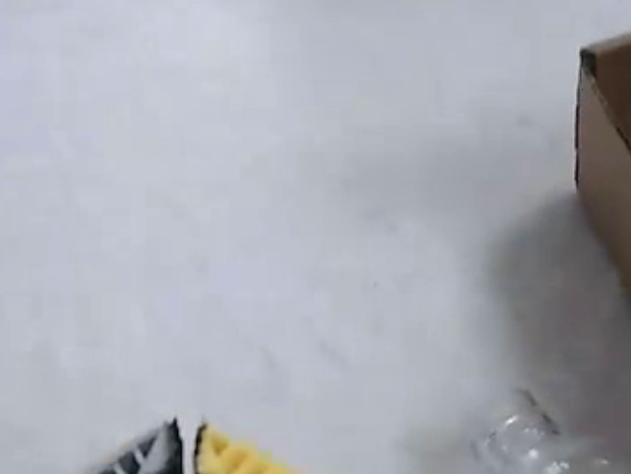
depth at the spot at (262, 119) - 31.2cm
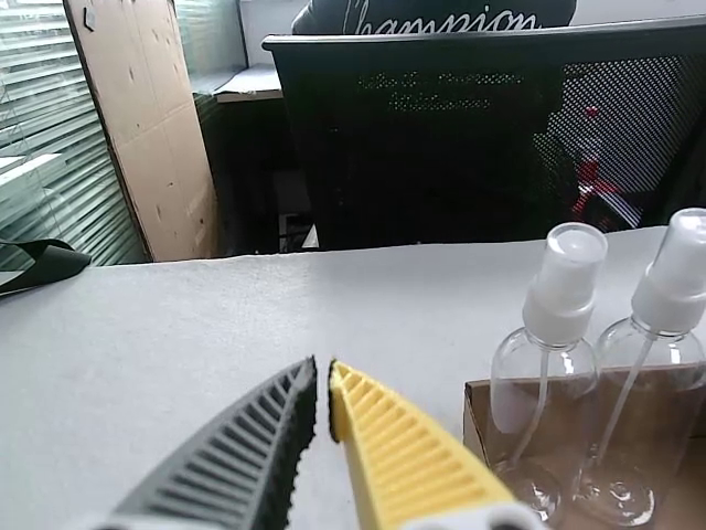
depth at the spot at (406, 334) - 40.6cm
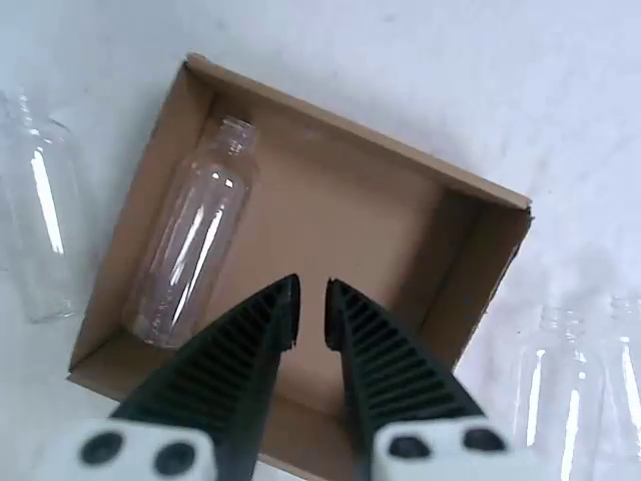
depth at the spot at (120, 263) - 22.3cm
